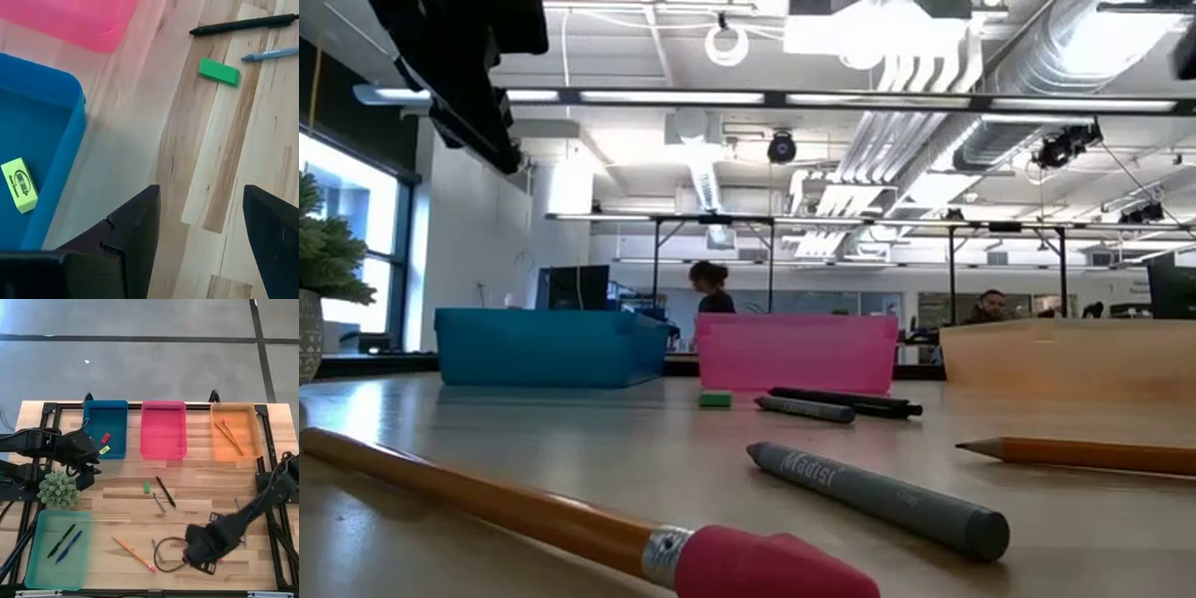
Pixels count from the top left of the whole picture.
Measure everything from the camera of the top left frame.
Tell me the along-axis distance from the gripper's tips to the yellow-green eraser located at [19, 183]. Measure in inches. Tell me briefly.
5.0 inches from the fingertips.
what sideways move puts the gripper in line with the yellow-green eraser located at [19, 183]? Measure in inches. Tell me briefly.
About 6.4 inches left, I think.
